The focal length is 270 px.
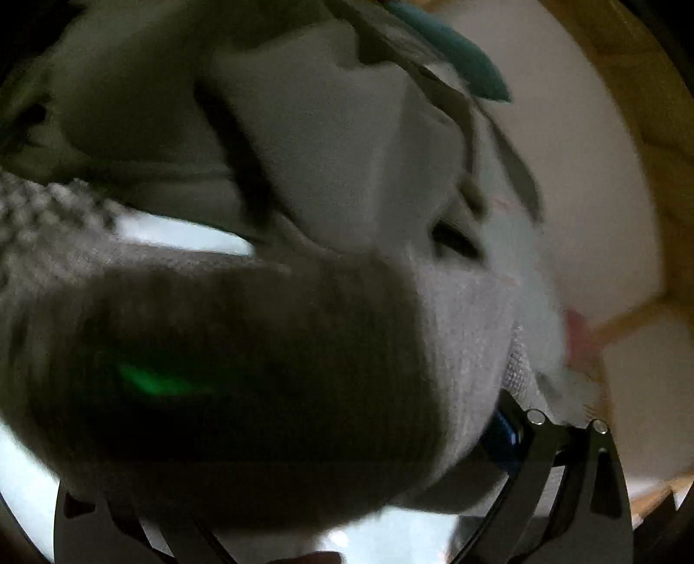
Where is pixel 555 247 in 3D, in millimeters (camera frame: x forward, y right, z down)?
(945, 1006, -200)

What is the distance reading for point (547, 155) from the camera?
2.440 feet

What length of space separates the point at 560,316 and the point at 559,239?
71.8 centimetres

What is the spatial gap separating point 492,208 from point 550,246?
95.2cm

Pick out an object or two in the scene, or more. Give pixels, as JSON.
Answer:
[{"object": "sweater", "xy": [260, 347]}]

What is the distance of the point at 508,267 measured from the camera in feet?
1.272

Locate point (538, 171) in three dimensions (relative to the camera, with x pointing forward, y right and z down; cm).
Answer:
(80.3, 82.1, -49.6)

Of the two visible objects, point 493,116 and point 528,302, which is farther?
point 493,116

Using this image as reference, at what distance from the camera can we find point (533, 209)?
0.676 meters

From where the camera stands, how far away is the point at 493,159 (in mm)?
384

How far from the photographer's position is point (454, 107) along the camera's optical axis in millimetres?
286

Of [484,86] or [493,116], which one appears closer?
[484,86]

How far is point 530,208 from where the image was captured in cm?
65.9

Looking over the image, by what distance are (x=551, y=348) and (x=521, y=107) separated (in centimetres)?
90.9

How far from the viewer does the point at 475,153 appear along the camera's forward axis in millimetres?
332

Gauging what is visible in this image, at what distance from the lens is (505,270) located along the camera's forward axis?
0.386 meters

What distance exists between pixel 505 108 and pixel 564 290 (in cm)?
93.1
